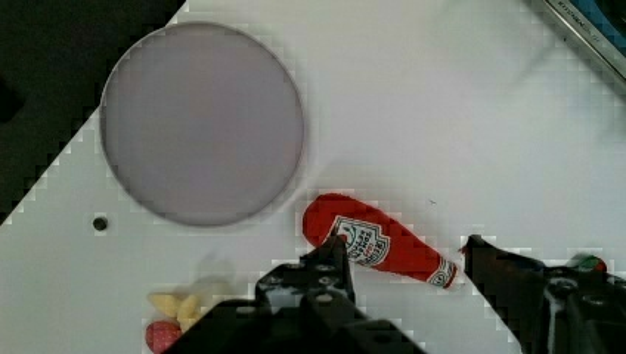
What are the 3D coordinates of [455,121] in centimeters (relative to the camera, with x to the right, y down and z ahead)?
(17.0, -6.4, 57.3)

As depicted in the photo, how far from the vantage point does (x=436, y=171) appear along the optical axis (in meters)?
0.57

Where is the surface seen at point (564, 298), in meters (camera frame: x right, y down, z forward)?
(0.065, 0.034, 0.121)

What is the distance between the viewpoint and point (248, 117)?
54.4cm

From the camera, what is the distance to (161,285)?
22.00 inches

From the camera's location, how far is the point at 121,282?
554 millimetres

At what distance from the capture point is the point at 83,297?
1.809 feet

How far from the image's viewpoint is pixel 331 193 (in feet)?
1.80

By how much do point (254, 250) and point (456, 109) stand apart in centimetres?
30.9

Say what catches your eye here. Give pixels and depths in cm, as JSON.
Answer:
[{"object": "ketchup", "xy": [380, 244], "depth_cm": 52.9}]

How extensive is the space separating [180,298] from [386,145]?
315 mm

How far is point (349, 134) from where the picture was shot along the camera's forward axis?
1.849 ft

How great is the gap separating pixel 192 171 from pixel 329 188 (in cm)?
16.6

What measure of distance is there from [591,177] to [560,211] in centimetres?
5.9

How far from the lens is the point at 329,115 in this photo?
0.56 m
